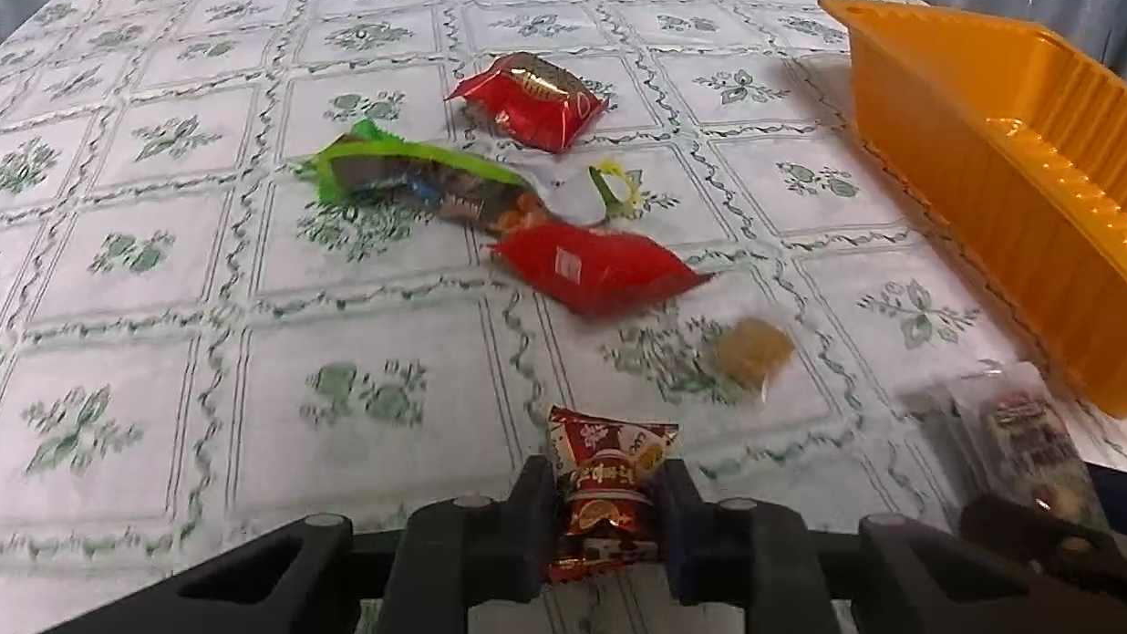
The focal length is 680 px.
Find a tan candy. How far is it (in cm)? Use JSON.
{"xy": [749, 352], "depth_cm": 21.3}
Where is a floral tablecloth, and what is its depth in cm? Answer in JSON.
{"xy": [170, 297], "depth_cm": 21.3}
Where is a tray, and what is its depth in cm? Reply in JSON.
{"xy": [1037, 224], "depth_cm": 22.2}
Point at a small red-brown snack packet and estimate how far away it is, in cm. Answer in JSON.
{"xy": [610, 489], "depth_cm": 13.5}
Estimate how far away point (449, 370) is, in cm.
20.6
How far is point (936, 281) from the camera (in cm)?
26.2
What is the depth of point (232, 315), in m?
0.211
